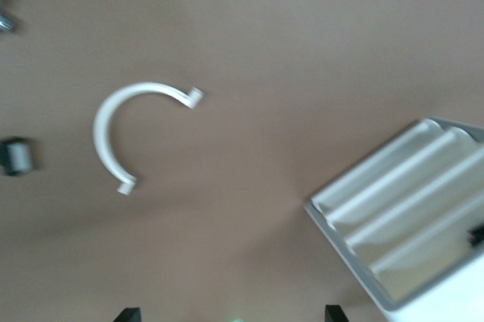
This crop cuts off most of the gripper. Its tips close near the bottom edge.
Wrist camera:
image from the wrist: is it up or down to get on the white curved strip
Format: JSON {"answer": "up"}
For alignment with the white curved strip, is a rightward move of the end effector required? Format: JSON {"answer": false}
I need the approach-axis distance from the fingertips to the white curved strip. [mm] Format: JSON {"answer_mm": 293}
